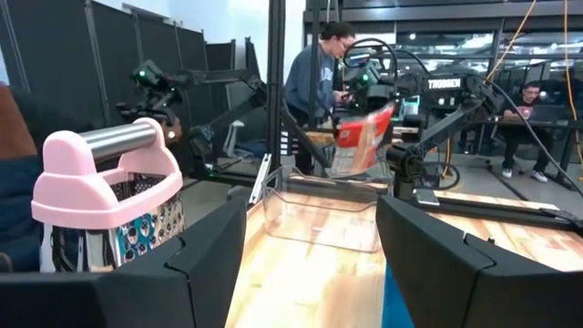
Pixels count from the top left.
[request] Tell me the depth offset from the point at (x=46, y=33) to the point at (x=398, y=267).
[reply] -1.95 metres
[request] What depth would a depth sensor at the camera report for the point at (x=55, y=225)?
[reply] 0.21 metres
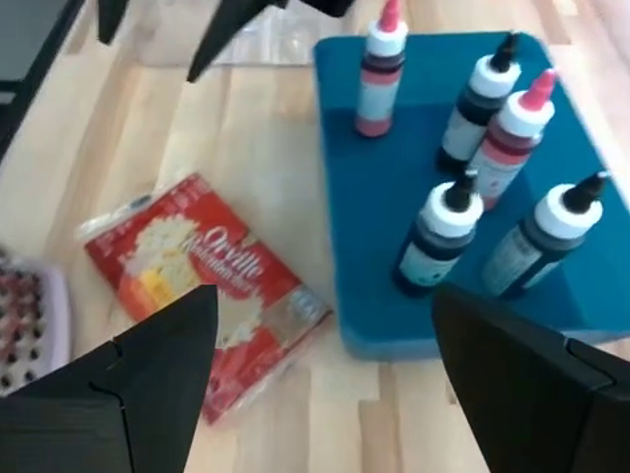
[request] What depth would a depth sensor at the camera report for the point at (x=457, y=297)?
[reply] 0.10 metres
